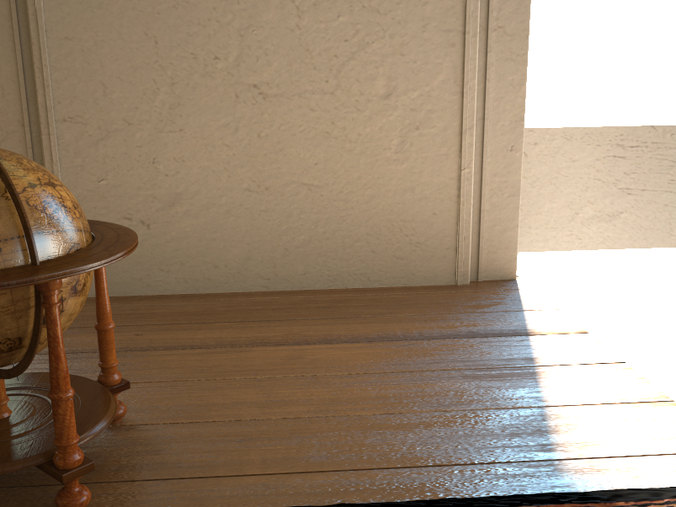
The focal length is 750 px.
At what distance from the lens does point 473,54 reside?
5.55 meters

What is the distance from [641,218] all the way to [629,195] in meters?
0.26

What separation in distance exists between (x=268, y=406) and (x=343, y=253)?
2196 millimetres

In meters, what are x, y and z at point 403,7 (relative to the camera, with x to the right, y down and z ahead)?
(0.47, -1.77, 5.43)

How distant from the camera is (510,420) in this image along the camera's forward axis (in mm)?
3615

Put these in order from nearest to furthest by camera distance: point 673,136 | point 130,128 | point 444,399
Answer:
point 444,399
point 130,128
point 673,136

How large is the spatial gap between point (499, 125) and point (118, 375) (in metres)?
3.56

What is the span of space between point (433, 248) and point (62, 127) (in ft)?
9.60

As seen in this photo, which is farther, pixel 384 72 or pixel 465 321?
pixel 384 72

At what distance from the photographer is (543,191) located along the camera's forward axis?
688 centimetres

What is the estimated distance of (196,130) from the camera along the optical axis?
18.0 feet

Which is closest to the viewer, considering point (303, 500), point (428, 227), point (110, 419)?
point (303, 500)

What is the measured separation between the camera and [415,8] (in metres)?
5.44

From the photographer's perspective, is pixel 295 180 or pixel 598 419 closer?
pixel 598 419

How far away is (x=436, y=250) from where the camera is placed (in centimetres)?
588

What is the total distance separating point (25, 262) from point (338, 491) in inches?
59.1

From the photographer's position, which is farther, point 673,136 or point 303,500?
point 673,136

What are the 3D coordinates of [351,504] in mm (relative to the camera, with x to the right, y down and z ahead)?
(52, 970, 2863)

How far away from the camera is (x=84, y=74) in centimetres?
533

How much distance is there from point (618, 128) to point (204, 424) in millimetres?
4918

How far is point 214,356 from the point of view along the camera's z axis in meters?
4.46

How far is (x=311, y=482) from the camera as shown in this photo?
3.07m

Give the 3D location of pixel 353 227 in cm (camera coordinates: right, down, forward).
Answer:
(12, -20, 577)
